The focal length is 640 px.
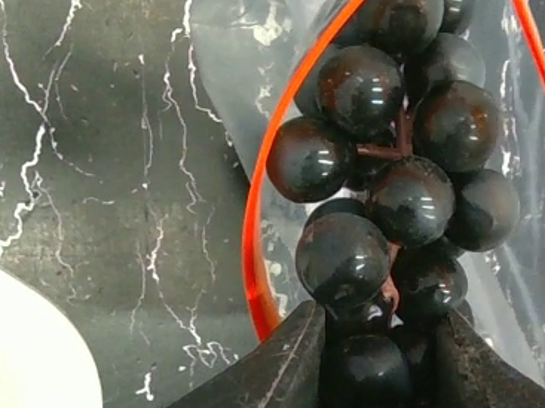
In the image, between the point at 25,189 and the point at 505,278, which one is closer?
the point at 25,189

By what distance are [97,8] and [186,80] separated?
0.162 feet

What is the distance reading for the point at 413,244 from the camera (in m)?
0.127

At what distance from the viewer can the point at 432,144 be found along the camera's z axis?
0.128 m

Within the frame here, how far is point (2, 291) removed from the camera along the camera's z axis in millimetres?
161

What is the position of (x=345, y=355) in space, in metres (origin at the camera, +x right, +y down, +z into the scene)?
(0.015, 0.031, 0.128)

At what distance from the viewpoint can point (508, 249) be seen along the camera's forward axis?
45.9cm

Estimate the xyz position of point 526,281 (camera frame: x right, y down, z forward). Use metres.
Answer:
(0.199, 0.060, 0.477)

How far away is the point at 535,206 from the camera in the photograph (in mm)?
464

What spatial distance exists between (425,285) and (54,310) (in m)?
0.093

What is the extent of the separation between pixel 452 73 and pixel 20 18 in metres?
0.215

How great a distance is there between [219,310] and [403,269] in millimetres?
234

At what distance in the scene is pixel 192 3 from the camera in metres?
0.317

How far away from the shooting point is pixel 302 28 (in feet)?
1.134

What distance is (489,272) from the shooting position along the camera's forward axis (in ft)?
1.482

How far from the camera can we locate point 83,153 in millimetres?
308

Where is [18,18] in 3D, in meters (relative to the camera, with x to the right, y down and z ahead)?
(-0.101, -0.075, 0.287)

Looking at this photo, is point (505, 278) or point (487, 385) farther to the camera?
point (505, 278)

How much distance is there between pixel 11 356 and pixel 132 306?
0.168 meters

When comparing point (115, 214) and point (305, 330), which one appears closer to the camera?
point (305, 330)

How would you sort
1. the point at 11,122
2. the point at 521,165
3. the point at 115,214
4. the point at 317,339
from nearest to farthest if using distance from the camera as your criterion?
the point at 317,339 → the point at 11,122 → the point at 115,214 → the point at 521,165

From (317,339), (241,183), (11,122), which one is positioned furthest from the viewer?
(241,183)
